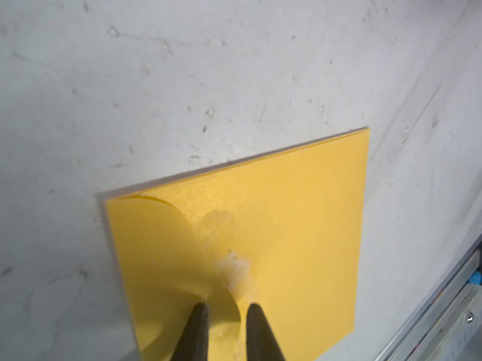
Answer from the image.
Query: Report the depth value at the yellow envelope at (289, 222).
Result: ~108 millimeters
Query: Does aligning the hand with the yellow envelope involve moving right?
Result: yes
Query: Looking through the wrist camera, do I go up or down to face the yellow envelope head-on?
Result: up
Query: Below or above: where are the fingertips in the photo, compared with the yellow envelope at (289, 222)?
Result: below
